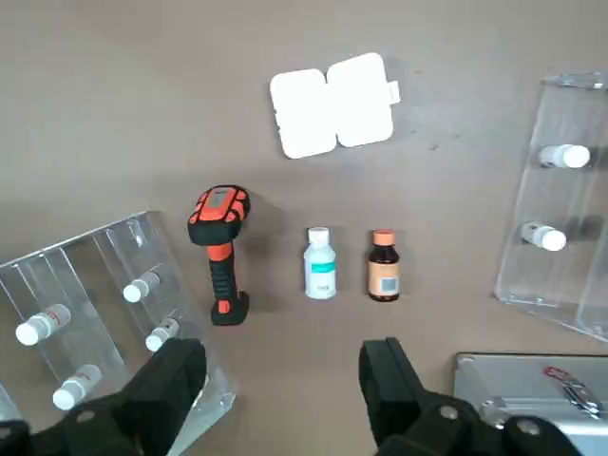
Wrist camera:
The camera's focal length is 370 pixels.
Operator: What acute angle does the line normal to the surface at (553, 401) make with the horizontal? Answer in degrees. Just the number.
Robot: 1
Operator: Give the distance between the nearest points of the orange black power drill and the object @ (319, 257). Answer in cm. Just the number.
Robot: 8.2
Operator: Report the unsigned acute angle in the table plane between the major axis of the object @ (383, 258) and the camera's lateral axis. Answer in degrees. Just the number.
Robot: 88
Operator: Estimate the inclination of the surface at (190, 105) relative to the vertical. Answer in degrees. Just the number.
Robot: 90
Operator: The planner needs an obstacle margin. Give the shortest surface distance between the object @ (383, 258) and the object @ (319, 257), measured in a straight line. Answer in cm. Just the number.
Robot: 4.8
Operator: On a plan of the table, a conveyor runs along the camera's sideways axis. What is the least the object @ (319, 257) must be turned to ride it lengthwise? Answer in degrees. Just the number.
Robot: 89
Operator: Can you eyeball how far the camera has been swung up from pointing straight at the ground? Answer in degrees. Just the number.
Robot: 14
